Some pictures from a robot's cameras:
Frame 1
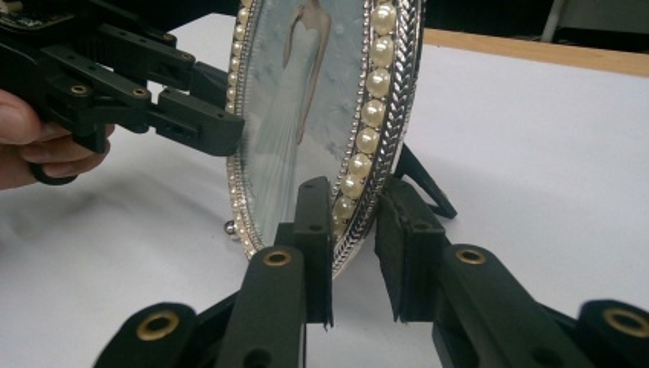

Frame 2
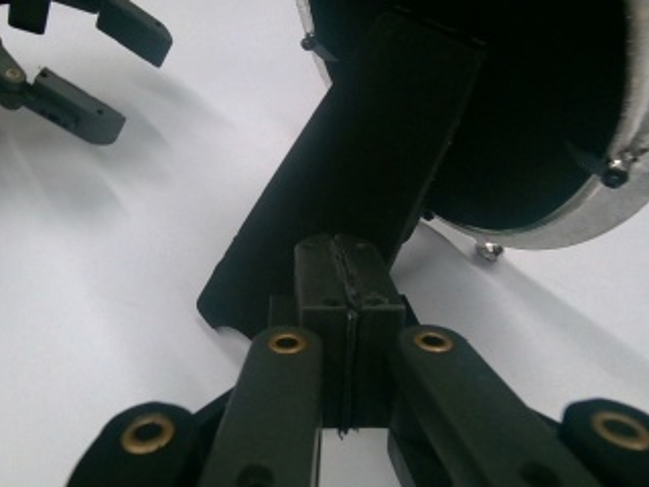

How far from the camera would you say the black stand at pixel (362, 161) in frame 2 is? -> I'd estimate 146 millimeters.
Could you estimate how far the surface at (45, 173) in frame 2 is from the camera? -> Depth: 234 millimeters.
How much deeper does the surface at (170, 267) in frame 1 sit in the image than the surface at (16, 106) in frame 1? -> About 51 millimeters further away.
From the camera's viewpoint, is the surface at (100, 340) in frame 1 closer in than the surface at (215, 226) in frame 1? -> Yes.
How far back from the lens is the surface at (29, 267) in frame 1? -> 210 millimeters from the camera.
